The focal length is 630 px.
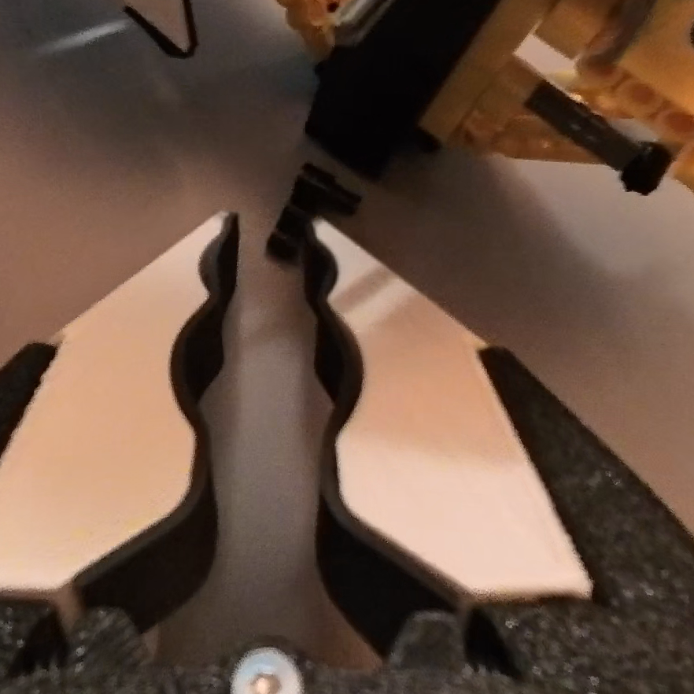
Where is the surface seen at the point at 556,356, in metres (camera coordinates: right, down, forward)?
(0.053, 0.001, 0.174)

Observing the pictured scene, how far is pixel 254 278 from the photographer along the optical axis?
0.520ft

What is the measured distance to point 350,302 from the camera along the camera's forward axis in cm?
10.6

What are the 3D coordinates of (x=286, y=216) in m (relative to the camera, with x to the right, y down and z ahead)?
(-0.017, -0.035, 0.159)

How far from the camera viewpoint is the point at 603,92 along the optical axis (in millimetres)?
108

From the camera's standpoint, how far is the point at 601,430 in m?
0.17

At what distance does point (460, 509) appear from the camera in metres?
0.07

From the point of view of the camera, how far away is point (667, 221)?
0.19 meters

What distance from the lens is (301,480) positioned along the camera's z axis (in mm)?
154

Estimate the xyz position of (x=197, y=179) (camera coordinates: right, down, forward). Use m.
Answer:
(-0.040, -0.045, 0.159)

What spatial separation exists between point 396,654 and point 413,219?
0.13 metres

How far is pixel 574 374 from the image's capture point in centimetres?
17.5

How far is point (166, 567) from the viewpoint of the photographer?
0.07 metres
